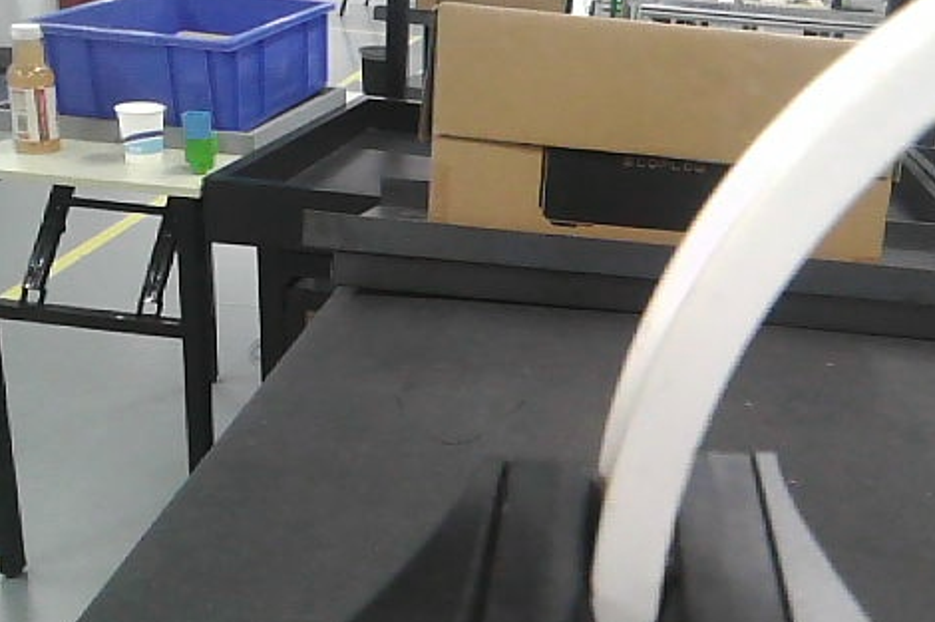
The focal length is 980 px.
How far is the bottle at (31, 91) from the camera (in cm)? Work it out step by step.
True size ≈ 18.7 cm
Endpoints: (26, 24), (37, 152)
Size in pixels = sqrt((37 - 26)^2 + (152 - 24)^2) = 128 px
Distance = focal length * true size / size in pixels = 980 * 18.7 / 128 = 143.2 cm
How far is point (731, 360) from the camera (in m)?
0.088
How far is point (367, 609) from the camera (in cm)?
8.2
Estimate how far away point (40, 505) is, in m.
1.867
